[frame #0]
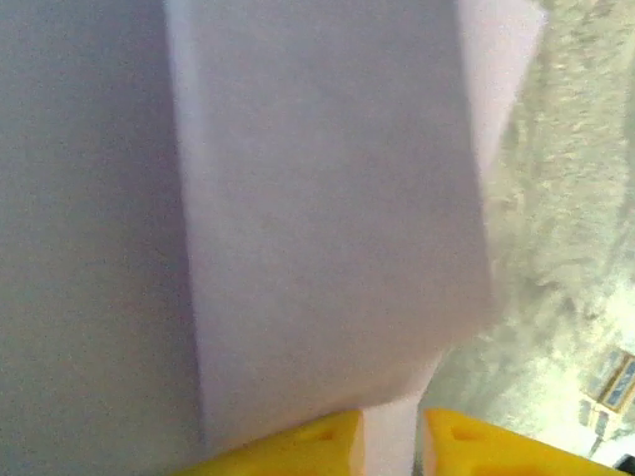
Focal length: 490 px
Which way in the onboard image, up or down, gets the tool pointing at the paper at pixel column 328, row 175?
up
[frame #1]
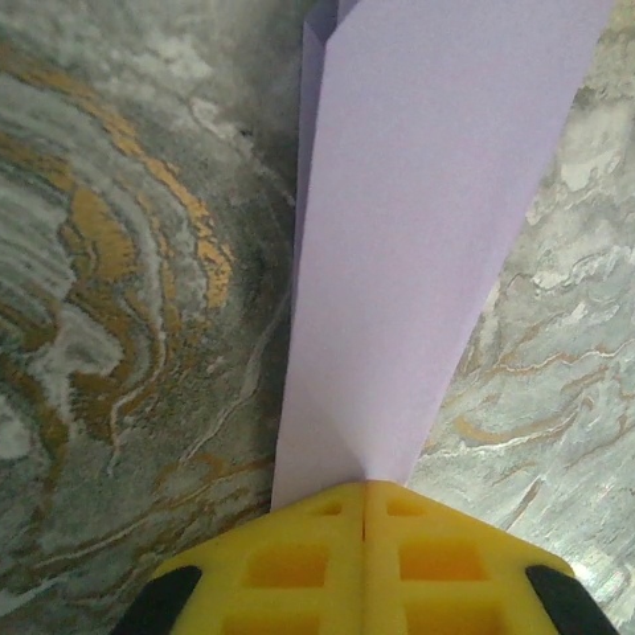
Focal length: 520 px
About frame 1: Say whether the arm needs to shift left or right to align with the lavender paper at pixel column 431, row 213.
right
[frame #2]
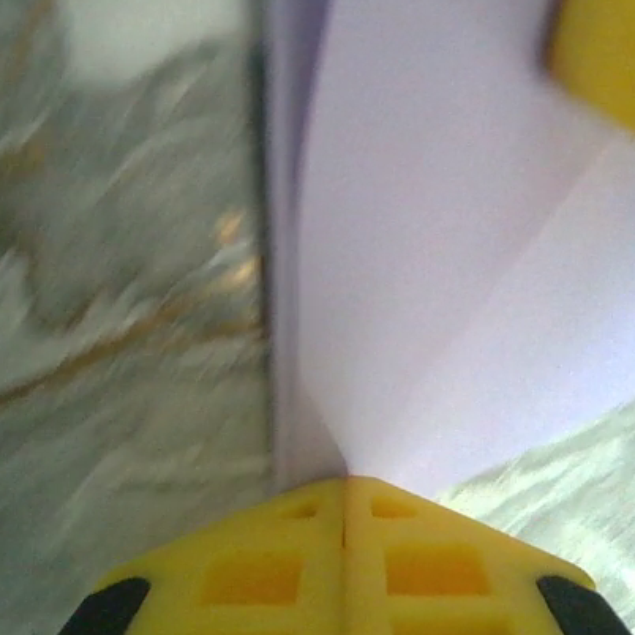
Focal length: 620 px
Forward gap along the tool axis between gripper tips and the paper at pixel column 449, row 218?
0.010 meters
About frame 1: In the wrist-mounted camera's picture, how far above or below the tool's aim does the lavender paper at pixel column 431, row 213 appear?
0.053 meters up
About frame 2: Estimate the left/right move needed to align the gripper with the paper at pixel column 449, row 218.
0.014 meters right
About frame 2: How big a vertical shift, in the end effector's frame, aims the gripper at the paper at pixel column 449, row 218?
0.044 meters up
